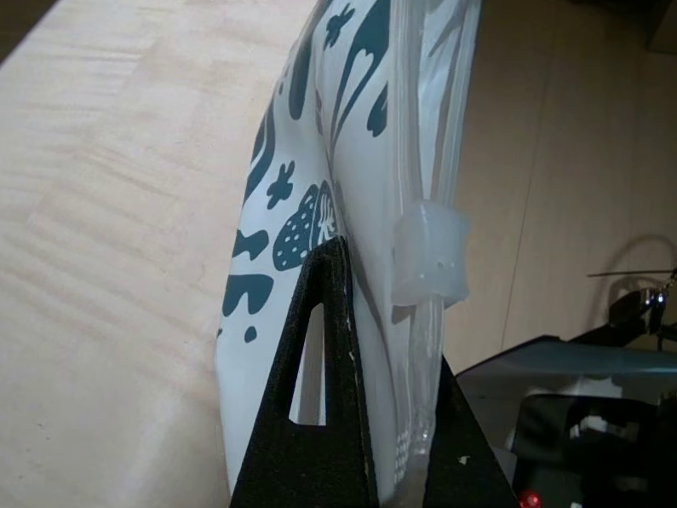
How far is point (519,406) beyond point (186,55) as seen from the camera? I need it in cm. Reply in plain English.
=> With point (186,55) set to zero depth, point (519,406) sits at 41.8 centimeters.
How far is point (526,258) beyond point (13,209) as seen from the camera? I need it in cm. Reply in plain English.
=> With point (13,209) set to zero depth, point (526,258) sits at 85.5 centimeters.
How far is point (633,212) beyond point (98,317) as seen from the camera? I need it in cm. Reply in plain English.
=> With point (98,317) set to zero depth, point (633,212) sits at 93.4 centimeters.
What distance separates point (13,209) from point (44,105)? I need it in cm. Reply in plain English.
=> The Euclidean distance from point (13,209) to point (44,105) measures 6.8 centimeters.
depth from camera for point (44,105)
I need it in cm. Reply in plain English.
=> Point (44,105) sits 28.1 centimeters from the camera.
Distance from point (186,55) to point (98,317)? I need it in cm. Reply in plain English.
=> distance from point (98,317) to point (186,55) is roughly 15.7 centimeters
